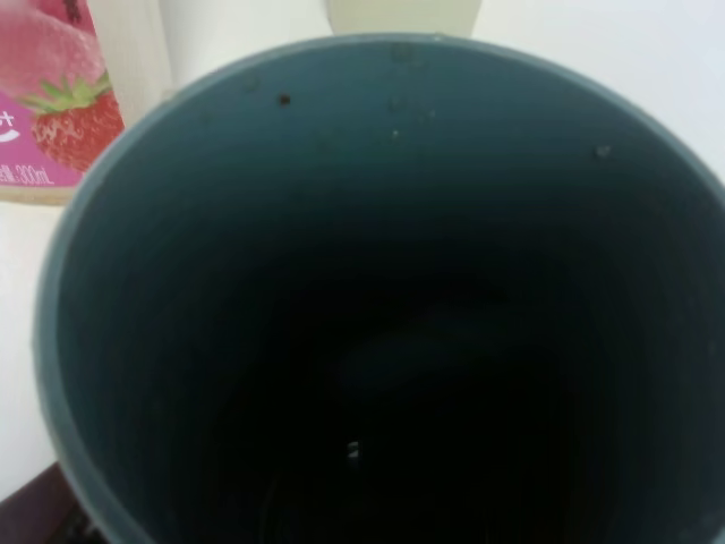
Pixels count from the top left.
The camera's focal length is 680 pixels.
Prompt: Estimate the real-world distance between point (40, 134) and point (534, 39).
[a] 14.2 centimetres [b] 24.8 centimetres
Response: [b]

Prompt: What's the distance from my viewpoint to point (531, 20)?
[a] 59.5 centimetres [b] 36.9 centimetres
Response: [b]

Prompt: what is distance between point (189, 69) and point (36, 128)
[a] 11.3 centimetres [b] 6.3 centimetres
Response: [a]

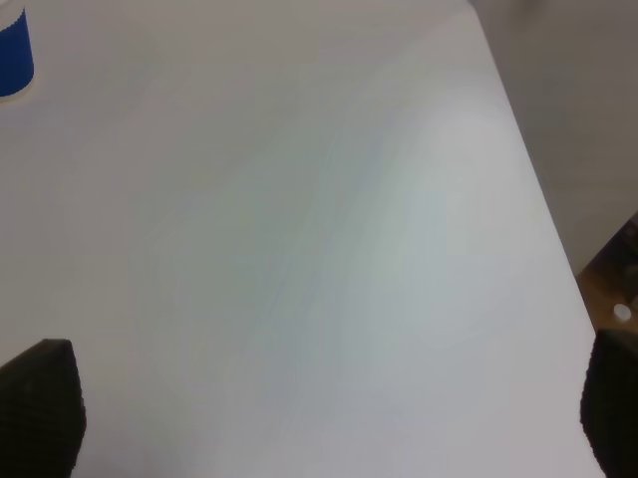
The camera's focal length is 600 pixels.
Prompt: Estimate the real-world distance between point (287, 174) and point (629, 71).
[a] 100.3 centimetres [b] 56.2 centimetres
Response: [b]

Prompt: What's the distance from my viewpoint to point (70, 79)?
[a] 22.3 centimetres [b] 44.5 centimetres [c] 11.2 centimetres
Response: [b]

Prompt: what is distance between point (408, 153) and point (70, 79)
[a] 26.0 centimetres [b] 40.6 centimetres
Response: [a]

